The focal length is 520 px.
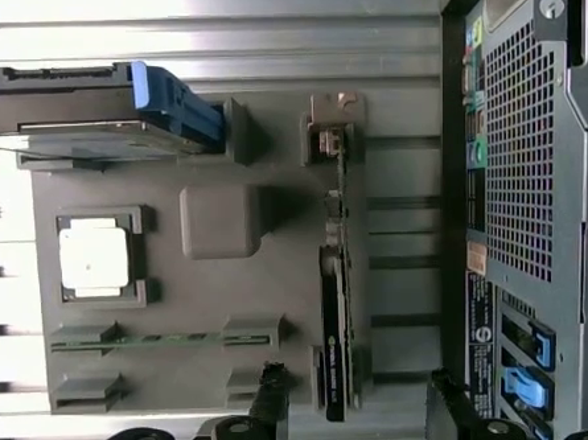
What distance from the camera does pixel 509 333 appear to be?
31.6 centimetres

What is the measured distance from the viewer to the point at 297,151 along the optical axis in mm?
341

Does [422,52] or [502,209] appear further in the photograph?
[422,52]

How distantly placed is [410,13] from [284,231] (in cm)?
16.5

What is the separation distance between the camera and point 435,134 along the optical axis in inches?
13.32

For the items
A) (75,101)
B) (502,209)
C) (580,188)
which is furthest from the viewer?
(502,209)

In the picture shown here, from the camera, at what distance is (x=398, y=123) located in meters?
0.340

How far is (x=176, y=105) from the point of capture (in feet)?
0.694

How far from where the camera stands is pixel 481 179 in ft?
0.951

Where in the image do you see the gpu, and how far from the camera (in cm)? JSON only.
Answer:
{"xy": [337, 299], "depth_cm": 26.7}

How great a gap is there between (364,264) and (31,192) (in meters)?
0.227

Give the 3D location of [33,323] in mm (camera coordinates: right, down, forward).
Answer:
(-177, 70, 366)

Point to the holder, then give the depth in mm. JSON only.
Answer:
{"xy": [180, 299], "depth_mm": 351}

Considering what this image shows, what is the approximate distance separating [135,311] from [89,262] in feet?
0.146

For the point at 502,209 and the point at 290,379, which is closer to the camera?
the point at 502,209

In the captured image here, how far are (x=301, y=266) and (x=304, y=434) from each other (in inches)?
4.62

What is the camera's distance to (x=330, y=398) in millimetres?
275

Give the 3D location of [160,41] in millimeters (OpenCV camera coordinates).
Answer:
(-87, -117, 349)

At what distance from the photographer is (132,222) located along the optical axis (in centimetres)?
34.1
